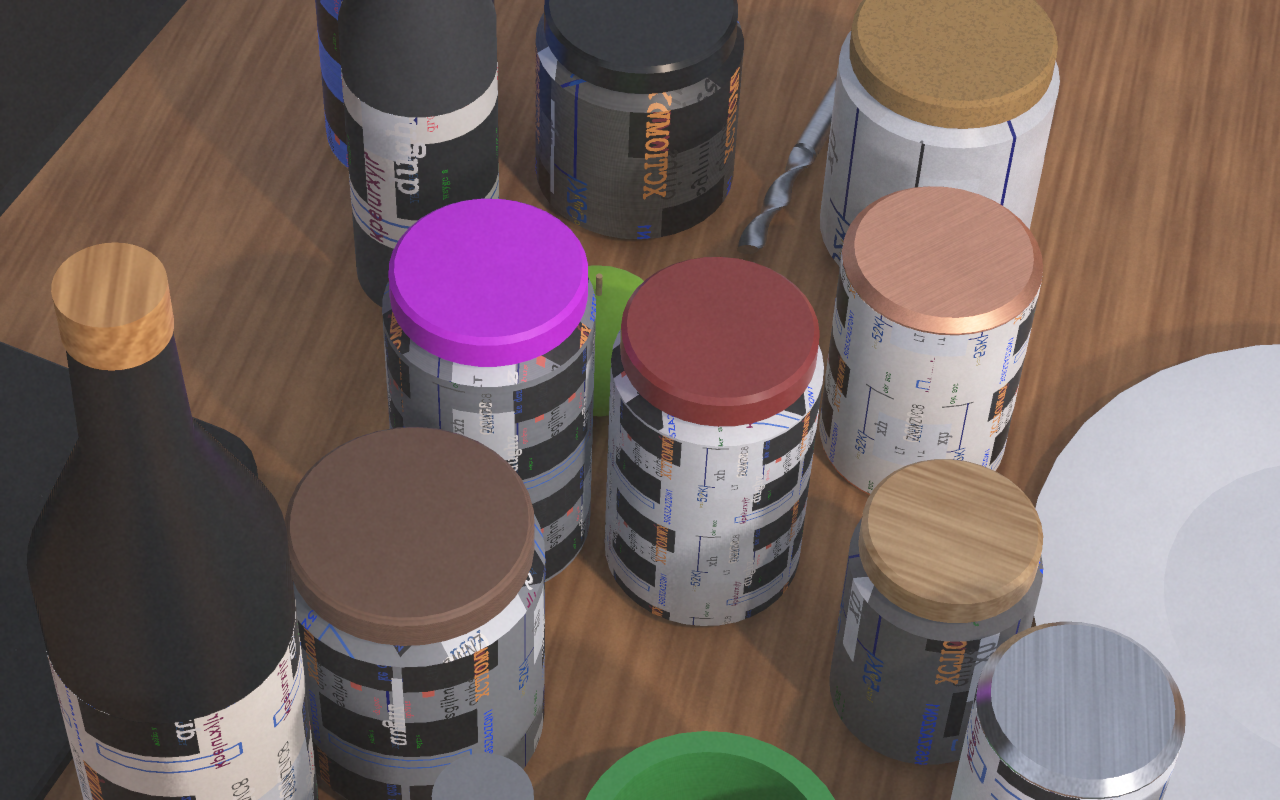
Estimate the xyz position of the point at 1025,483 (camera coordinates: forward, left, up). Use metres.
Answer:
(1.039, -0.152, -0.033)

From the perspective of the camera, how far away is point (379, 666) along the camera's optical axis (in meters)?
0.854

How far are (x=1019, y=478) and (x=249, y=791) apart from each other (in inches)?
14.17

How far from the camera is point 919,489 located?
2.963 ft

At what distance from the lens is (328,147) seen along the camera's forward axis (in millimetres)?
1146

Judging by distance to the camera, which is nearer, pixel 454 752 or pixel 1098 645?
pixel 1098 645

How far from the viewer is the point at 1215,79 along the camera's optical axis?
46.90 inches

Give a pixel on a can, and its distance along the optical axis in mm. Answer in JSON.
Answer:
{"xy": [927, 333], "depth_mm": 947}

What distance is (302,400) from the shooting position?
3.458 ft

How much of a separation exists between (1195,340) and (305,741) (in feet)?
1.435

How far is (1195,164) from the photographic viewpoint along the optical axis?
1156 millimetres

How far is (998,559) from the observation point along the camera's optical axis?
885mm

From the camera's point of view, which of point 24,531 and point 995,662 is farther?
point 24,531

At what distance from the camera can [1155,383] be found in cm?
105.5

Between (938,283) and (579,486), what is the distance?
0.151m

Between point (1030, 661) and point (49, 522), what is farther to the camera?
point (1030, 661)

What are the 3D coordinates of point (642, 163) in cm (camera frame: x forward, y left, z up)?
(107.4, -0.1, 9.6)

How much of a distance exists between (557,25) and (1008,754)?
381mm
